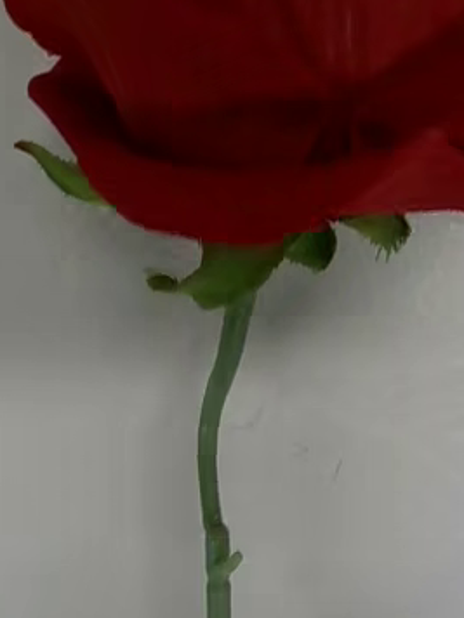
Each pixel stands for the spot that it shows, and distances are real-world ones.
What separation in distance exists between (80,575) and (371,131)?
0.505 feet

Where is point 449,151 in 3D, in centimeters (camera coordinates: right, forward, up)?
(2.4, 7.4, 1.7)

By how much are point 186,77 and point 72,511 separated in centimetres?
13.2

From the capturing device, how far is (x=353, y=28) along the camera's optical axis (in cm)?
7.6

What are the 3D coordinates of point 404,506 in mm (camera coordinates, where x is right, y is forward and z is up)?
(45, 178, -52)

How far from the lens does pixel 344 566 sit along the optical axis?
0.610 ft

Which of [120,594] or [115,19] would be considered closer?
[115,19]

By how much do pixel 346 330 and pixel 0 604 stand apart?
12.5 cm

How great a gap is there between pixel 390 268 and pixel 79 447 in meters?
0.087

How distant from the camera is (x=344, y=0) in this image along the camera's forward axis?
2.91 inches

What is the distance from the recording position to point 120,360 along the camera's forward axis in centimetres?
16.0

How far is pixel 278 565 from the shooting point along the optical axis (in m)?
0.186

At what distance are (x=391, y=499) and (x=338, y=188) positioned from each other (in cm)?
12.4

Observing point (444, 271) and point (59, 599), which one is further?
point (59, 599)

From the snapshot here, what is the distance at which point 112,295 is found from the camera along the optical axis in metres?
0.154

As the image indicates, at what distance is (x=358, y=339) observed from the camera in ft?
0.519

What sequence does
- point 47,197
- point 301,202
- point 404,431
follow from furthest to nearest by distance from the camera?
1. point 404,431
2. point 47,197
3. point 301,202

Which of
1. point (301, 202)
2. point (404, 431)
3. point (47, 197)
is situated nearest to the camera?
point (301, 202)

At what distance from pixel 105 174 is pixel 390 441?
0.111 meters

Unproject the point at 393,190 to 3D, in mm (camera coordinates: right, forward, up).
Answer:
(18, 75, 13)

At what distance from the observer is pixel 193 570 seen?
0.186m

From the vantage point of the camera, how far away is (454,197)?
0.268 ft
